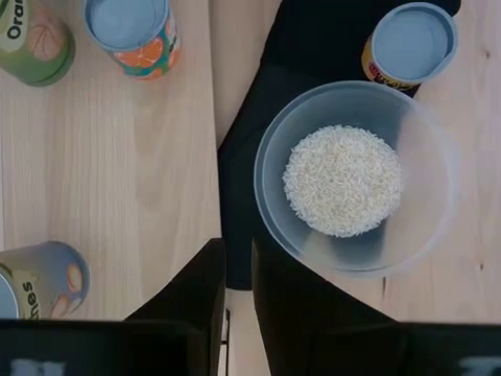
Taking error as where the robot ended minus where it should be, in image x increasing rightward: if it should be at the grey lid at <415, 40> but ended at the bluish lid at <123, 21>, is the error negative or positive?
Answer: Negative
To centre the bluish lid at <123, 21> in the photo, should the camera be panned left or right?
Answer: Left
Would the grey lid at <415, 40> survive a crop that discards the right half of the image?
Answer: No
